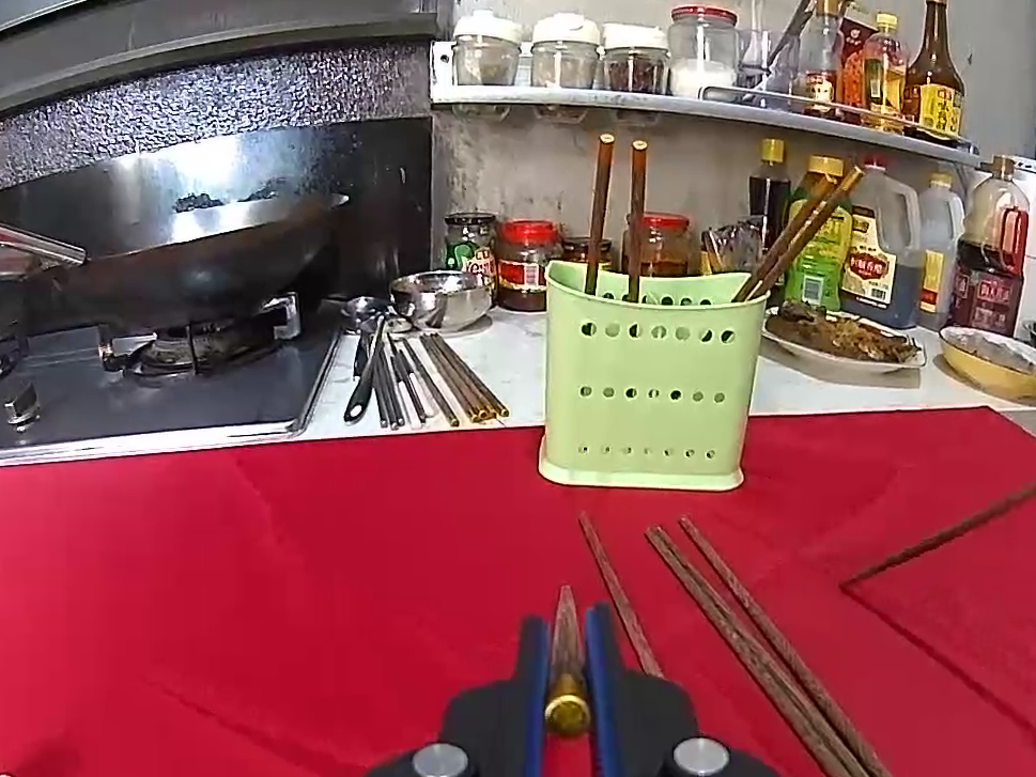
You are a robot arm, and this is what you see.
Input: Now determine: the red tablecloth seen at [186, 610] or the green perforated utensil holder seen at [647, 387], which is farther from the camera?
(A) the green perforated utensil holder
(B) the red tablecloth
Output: (A)
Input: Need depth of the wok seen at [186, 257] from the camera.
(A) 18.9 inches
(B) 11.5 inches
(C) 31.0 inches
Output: (A)
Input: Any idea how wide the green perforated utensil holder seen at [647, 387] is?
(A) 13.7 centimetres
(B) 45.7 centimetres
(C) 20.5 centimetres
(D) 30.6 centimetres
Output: (A)
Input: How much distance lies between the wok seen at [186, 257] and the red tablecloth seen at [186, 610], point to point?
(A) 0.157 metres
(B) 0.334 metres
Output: (B)
